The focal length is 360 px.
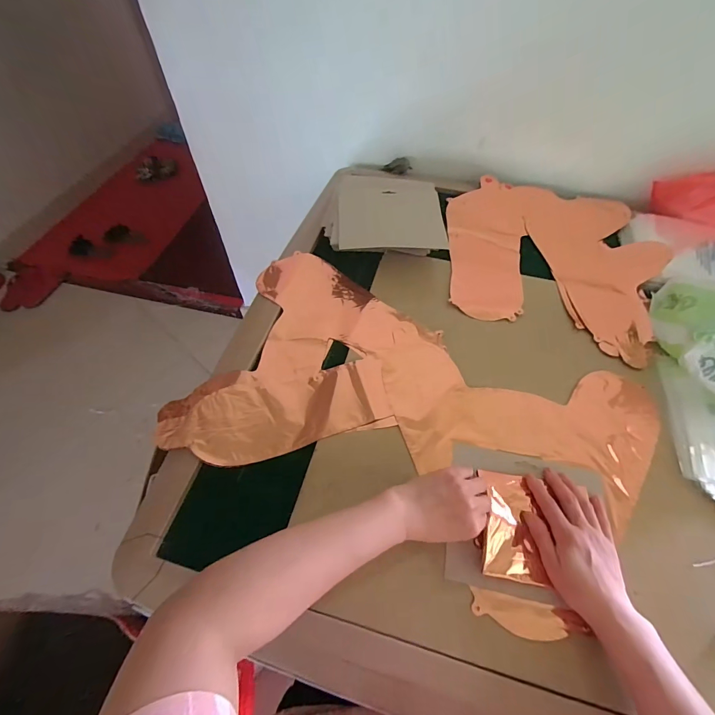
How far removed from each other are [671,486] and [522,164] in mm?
693

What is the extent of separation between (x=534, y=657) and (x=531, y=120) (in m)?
0.913

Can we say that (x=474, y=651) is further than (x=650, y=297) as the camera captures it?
No

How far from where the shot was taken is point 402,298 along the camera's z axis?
63.5 centimetres

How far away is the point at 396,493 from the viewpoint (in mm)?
372

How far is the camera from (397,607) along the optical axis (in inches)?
15.28

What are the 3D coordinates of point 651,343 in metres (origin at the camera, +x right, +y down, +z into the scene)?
(0.476, -0.023, 0.580)

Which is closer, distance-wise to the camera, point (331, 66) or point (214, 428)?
point (214, 428)

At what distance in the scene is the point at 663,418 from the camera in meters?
0.513

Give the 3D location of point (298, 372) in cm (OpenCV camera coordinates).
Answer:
(-9.1, 2.3, 55.2)

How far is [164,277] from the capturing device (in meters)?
1.614

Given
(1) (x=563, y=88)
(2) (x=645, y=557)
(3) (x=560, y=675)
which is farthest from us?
(1) (x=563, y=88)

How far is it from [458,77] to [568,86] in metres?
0.214

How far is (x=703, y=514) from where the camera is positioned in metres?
0.441

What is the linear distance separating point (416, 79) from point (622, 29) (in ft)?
1.194

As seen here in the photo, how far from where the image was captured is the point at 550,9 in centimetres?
65.0

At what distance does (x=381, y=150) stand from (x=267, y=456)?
30.31 inches

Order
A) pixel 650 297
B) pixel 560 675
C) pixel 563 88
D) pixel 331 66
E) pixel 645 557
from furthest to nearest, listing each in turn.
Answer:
pixel 331 66, pixel 563 88, pixel 650 297, pixel 645 557, pixel 560 675

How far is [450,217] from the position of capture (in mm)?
772

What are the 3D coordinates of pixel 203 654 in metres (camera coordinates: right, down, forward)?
(-0.105, 0.204, 0.246)

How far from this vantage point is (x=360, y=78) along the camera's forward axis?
0.793 metres

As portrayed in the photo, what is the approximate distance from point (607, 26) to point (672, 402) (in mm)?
649

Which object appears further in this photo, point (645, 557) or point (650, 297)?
point (650, 297)
